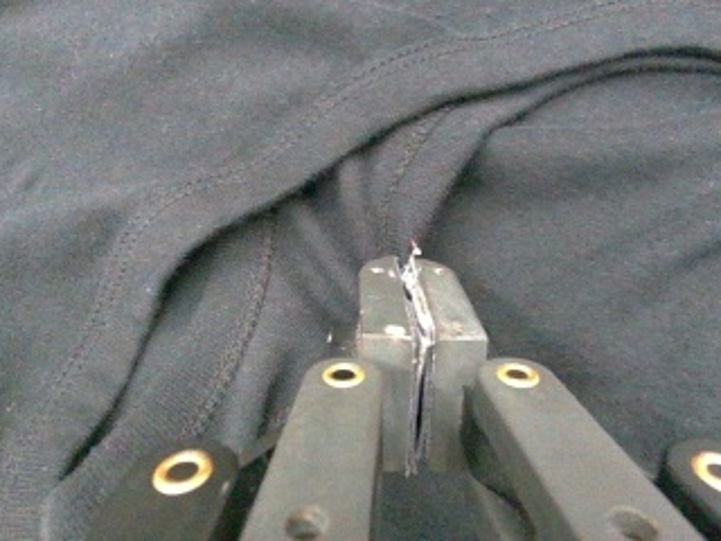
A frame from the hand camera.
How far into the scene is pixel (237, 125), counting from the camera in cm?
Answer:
16.0 centimetres
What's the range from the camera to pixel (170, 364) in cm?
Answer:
14.6 centimetres
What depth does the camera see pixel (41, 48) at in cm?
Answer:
19.0 centimetres
